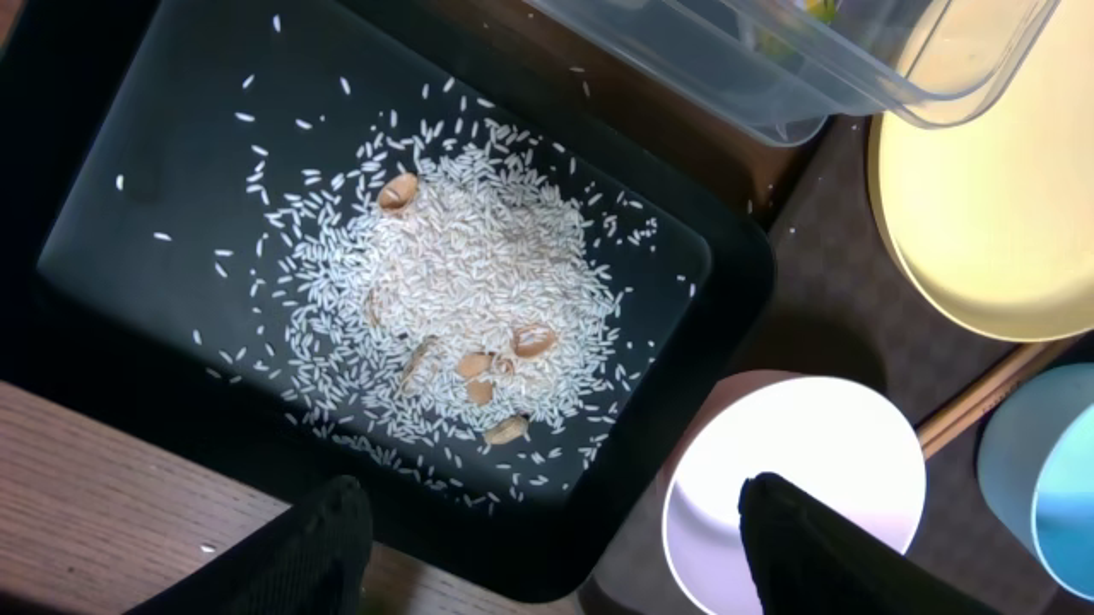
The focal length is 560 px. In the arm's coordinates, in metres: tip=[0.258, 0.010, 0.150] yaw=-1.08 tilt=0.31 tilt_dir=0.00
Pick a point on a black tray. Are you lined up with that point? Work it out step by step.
Black tray: pixel (96, 325)
Where the gripper would land: (497, 322)
Gap right in the image ~ -0.166 m
Gap up in the image ~ 0.000 m
Image right, in the arm's axes = (cos(yaw), sin(yaw)) = (cos(-1.08), sin(-1.08)) = (0.471, -0.882)
Image up, in the arm's axes = (-sin(yaw), cos(yaw)) = (0.882, 0.471)
Move = gap right * image right + gap up * image up = -0.166 * (0.471, -0.882) + 0.000 * (0.882, 0.471) = (-0.078, 0.146) m
Goal = tip + move = (0.258, 0.010) + (-0.078, 0.146) = (0.180, 0.156) m
Length of the move = sqrt((-0.078)**2 + 0.146**2) = 0.166 m
Lined up (within 0.02 m)? 0.166 >= 0.02, so no
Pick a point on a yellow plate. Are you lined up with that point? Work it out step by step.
Yellow plate: pixel (982, 185)
Where the gripper would land: (497, 322)
Gap right in the image ~ 0.233 m
Gap up in the image ~ 0.063 m
Image right, in the arm's axes = (cos(yaw), sin(yaw)) = (cos(-1.08), sin(-1.08)) = (0.471, -0.882)
Image up, in the arm's axes = (-sin(yaw), cos(yaw)) = (0.882, 0.471)
Move = gap right * image right + gap up * image up = 0.233 * (0.471, -0.882) + 0.063 * (0.882, 0.471) = (0.165, -0.176) m
Goal = tip + move = (0.258, 0.010) + (0.165, -0.176) = (0.423, -0.166) m
Length of the move = sqrt(0.165**2 + (-0.176)**2) = 0.241 m
Lined up (within 0.02 m)? 0.241 >= 0.02, so no
